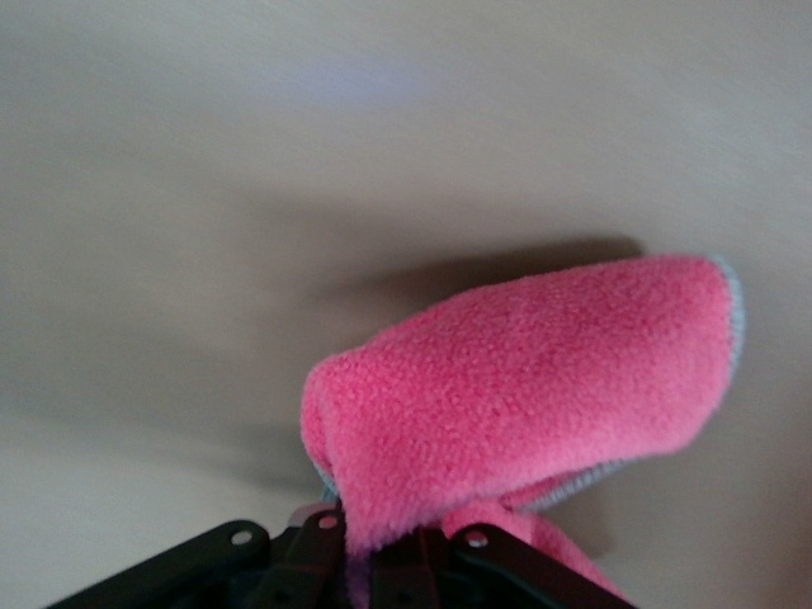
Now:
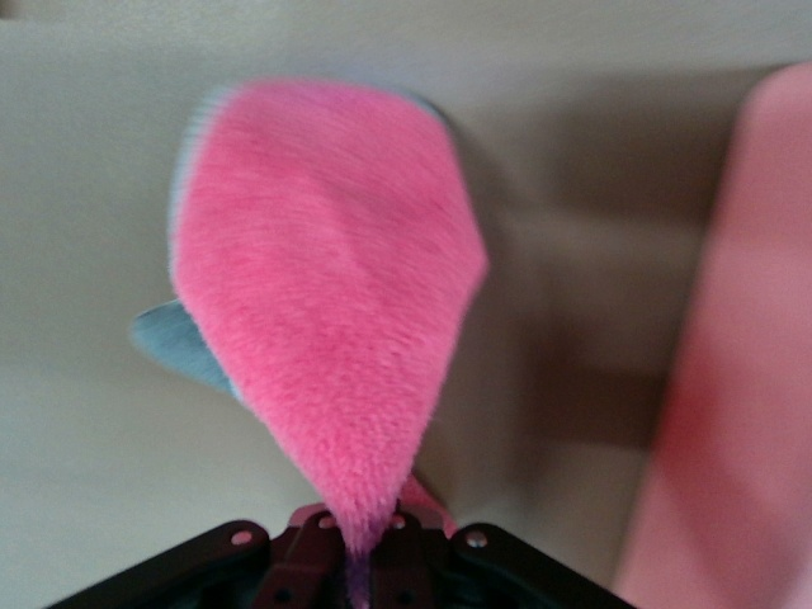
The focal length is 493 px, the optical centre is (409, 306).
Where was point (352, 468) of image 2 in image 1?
moved
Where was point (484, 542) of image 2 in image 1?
on the gripper
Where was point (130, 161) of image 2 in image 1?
[569, 169]
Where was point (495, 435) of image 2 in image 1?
[793, 536]
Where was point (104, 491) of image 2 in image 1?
hidden
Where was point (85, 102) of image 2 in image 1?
[558, 86]
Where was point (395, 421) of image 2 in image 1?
moved
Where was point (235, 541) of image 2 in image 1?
on the gripper
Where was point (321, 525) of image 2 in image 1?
on the gripper
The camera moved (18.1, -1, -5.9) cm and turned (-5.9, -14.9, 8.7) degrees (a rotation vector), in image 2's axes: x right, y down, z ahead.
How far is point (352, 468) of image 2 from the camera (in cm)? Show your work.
In image 1: it moved, so can't triangulate
Depth by eye ≈ 12.6 cm
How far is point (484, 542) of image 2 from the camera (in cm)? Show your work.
In image 1: it moves with the camera, so can't triangulate
Depth by eye ≈ 10.6 cm
